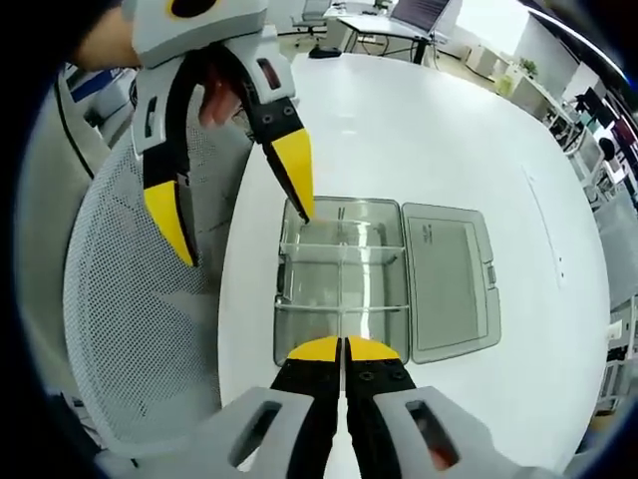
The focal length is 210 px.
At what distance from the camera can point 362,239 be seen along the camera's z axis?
9.53 inches

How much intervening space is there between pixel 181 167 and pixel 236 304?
17.1 cm

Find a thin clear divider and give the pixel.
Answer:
[342,279]

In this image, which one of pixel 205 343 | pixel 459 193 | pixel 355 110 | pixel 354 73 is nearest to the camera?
pixel 205 343

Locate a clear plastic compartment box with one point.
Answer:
(299, 289)

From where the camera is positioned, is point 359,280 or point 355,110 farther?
point 355,110

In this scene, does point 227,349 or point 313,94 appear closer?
point 227,349

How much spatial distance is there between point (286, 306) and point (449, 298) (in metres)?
0.173

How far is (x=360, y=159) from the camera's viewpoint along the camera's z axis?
0.289m

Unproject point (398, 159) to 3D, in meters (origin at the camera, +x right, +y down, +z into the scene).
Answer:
(0.096, -0.128, 0.294)

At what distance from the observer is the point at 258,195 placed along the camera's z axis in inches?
10.26

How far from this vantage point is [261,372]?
18.5 centimetres

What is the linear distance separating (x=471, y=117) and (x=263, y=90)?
0.533 meters

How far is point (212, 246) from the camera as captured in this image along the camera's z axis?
9.58 inches

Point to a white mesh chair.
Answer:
(130, 329)

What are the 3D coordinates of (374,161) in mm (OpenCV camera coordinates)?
(58, -120, 289)

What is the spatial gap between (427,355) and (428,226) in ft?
0.456

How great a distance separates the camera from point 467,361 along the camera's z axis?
7.56 inches

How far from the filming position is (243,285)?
0.716 feet

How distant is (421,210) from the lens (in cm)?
21.9
